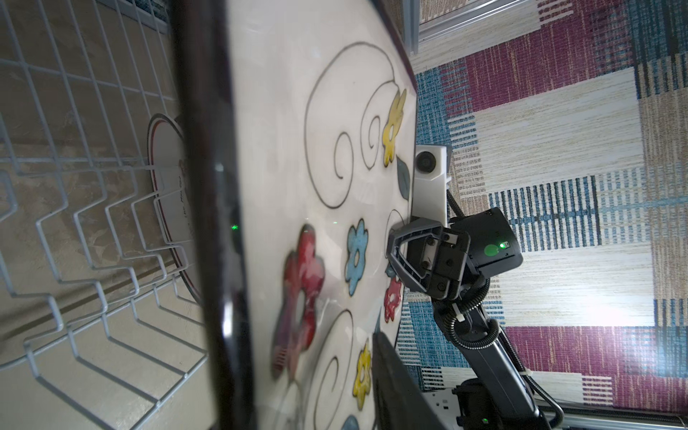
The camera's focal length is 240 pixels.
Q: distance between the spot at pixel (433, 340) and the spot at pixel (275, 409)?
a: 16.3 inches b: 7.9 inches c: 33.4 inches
c
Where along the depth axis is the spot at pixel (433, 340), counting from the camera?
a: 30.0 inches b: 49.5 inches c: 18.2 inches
a
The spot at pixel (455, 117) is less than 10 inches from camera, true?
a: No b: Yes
a
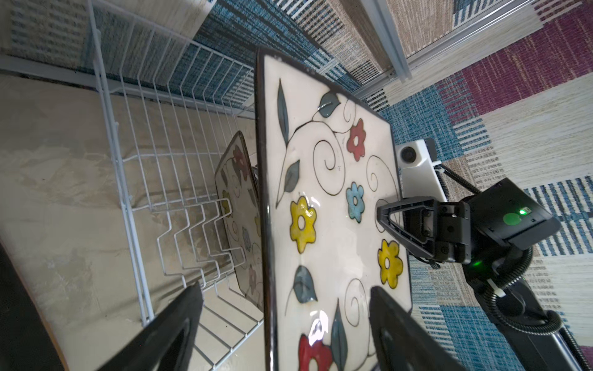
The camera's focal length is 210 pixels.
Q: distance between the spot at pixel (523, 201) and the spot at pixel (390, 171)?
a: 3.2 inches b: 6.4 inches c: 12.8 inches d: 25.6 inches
b
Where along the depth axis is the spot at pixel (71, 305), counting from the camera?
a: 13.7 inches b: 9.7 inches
b
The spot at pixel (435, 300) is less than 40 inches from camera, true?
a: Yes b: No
a
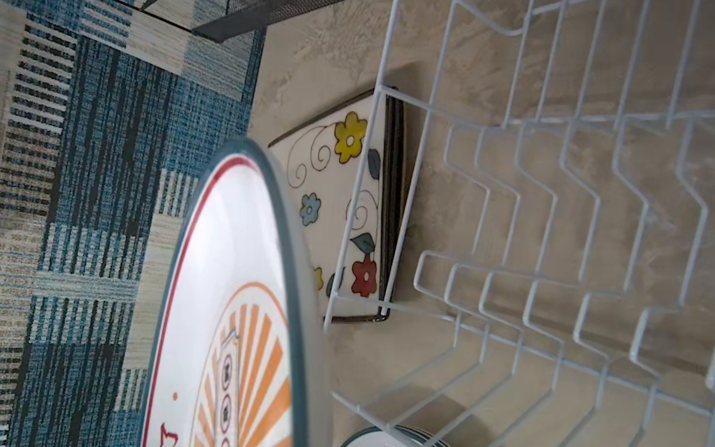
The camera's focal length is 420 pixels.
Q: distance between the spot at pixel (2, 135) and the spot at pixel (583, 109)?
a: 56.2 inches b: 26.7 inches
b
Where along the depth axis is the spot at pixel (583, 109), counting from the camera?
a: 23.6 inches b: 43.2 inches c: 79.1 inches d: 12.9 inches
d
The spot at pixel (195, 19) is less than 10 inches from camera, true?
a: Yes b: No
b
